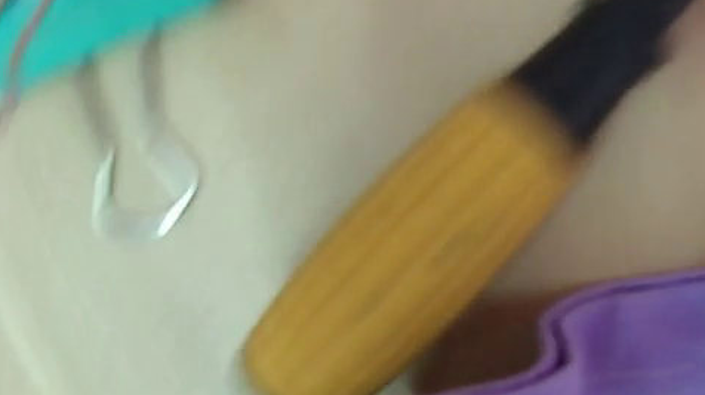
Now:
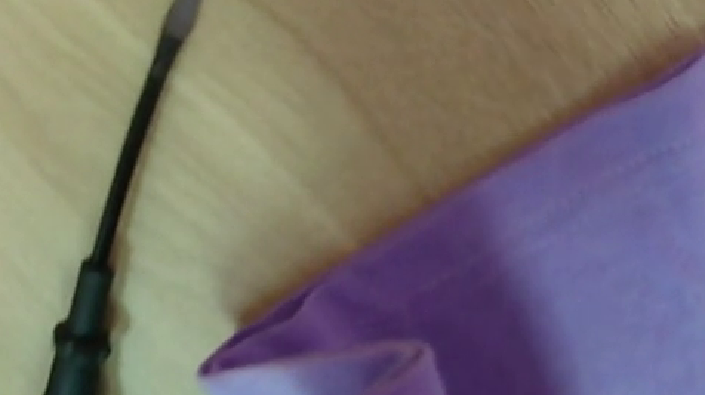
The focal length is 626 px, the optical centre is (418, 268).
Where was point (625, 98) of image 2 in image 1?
out of view
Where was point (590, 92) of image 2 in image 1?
out of view
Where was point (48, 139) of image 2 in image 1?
out of view
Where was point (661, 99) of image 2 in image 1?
out of view
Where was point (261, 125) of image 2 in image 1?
out of view
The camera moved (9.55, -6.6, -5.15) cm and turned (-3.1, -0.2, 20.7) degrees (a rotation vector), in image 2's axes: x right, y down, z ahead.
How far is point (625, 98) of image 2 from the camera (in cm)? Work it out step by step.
In image 1: out of view, so can't triangulate
Estimated depth ≈ 13.1 cm
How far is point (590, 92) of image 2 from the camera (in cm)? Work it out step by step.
In image 1: out of view, so can't triangulate
Estimated depth ≈ 13.0 cm
